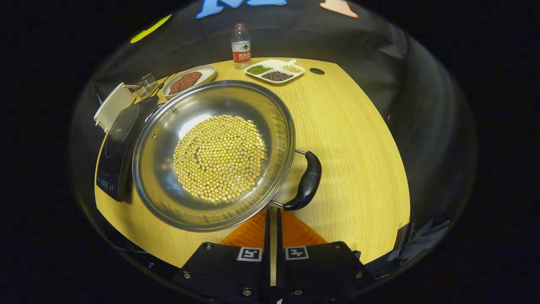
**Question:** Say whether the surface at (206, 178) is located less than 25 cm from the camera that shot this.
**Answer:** yes

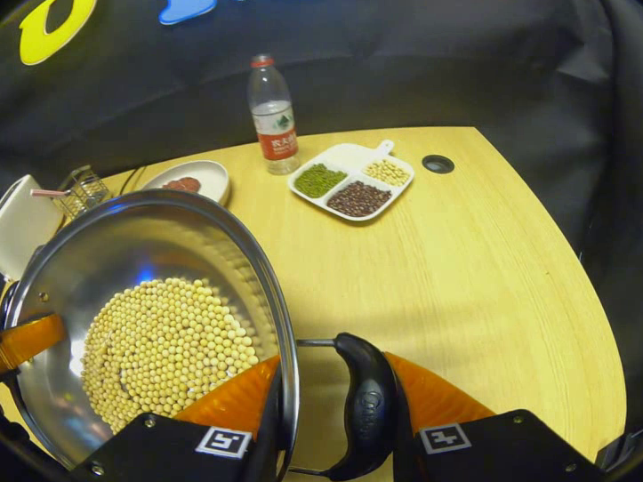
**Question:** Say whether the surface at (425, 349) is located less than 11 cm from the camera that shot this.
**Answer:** no

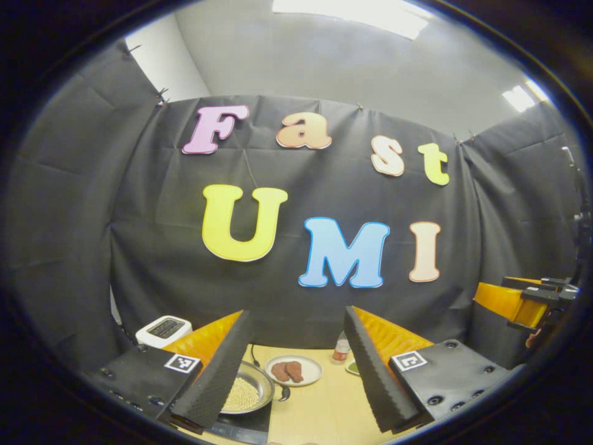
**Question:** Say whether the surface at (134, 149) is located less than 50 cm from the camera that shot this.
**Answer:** no

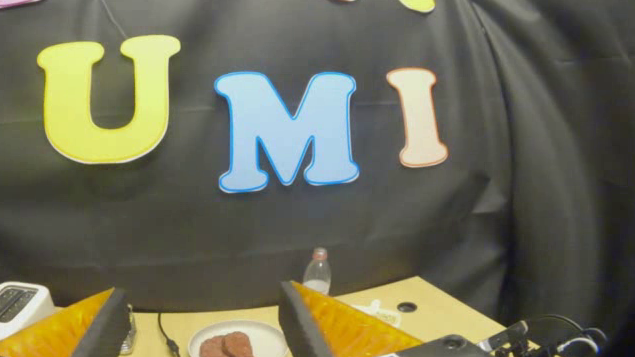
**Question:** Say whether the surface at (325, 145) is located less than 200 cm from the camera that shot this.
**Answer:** yes

